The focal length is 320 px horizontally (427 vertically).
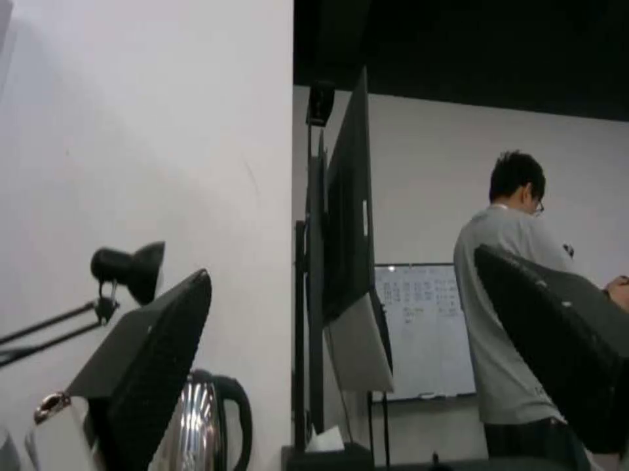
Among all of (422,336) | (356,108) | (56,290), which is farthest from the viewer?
(422,336)

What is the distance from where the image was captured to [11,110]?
2.899 feet

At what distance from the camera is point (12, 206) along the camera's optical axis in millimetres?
832

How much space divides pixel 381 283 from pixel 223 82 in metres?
2.164

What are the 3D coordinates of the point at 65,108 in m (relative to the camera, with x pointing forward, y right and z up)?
(0.910, -0.732, 0.291)

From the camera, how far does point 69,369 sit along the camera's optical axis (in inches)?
31.00

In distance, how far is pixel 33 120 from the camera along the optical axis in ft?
2.915

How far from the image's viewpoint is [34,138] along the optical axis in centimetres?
87.7

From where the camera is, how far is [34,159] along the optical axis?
34.09 inches

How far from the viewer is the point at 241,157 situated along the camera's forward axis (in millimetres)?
967

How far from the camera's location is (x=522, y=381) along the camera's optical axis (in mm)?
1249

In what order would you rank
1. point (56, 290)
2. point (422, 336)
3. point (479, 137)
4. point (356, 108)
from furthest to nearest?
point (479, 137) > point (422, 336) > point (356, 108) > point (56, 290)

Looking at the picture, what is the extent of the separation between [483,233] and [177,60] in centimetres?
125.3

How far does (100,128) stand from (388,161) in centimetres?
274.7

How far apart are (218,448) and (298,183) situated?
262.7 cm

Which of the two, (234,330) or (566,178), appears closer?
(234,330)

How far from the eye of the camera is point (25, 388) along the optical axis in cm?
76.3

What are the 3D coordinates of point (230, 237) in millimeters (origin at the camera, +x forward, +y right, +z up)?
(916, -247, 7)

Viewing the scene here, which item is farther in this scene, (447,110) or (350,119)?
(447,110)

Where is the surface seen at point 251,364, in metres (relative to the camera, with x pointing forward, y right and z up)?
(0.866, -0.175, -0.250)

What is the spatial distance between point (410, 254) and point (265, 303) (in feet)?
8.030

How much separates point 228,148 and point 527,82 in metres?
3.776

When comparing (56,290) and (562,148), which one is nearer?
(56,290)
